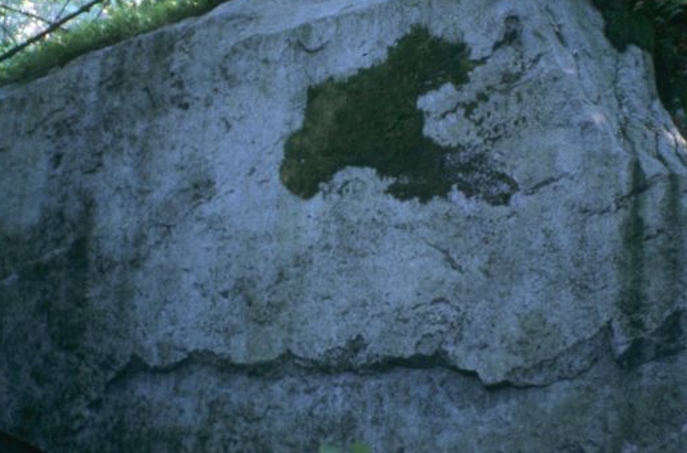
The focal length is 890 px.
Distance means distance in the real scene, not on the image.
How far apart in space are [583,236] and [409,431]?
3.45ft

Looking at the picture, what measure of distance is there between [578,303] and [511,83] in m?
0.96

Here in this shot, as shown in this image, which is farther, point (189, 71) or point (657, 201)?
point (189, 71)

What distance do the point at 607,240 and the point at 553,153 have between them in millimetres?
417

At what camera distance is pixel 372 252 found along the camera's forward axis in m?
3.80

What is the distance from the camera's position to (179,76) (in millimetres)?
4440

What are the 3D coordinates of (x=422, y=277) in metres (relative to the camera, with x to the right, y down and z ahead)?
(0.33, 0.21, 3.69)

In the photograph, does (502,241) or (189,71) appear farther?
(189,71)

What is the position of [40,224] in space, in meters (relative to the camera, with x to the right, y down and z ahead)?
(-1.52, -0.01, 4.57)

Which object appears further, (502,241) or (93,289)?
(93,289)

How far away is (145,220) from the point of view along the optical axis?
170 inches

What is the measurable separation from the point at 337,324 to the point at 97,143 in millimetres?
1640

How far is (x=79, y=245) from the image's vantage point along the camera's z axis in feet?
14.5

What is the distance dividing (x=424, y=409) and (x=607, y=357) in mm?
759

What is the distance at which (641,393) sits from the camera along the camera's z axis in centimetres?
335

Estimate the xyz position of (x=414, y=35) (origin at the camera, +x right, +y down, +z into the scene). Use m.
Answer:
(0.32, -0.84, 3.95)

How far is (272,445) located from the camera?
3.81 m

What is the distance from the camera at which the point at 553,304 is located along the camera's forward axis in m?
3.48

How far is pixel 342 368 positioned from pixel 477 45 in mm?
1488

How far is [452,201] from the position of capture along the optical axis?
373cm

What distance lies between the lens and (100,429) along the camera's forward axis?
13.7 feet
